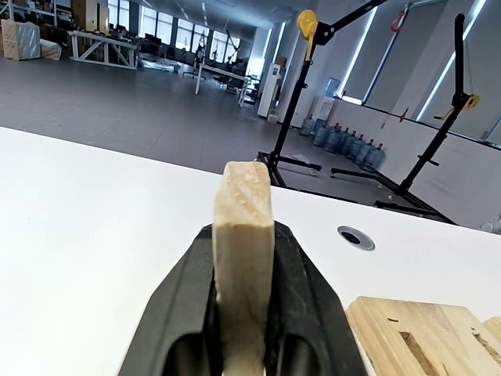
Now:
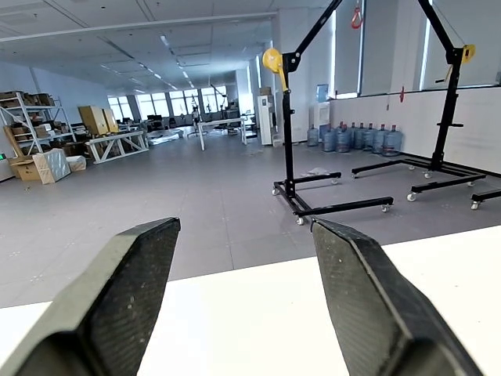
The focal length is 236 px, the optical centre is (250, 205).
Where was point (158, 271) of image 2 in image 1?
on the gripper
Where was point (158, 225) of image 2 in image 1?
on the gripper
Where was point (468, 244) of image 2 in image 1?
[441, 227]
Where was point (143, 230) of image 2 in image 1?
on the gripper
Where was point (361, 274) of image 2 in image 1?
on the gripper
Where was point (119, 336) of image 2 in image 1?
on the gripper
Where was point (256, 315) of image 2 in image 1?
hidden
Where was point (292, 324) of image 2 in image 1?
hidden
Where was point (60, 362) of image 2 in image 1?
on the gripper
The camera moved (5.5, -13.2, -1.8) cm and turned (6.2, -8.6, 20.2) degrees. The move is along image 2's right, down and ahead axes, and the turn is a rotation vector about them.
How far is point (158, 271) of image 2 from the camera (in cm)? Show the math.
Match in image 1: it moves with the camera, so can't triangulate
Depth by eye: about 8.1 cm
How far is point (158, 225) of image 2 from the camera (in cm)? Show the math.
Match in image 1: it moves with the camera, so can't triangulate
Depth by eye: about 8.3 cm
